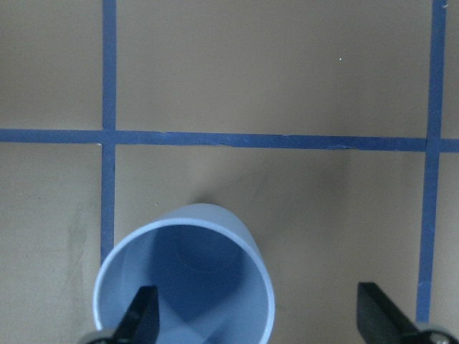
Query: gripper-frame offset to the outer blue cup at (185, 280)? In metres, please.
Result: left: 0.04, down: 0.02, forward: 0.07
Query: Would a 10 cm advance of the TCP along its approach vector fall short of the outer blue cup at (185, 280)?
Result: no
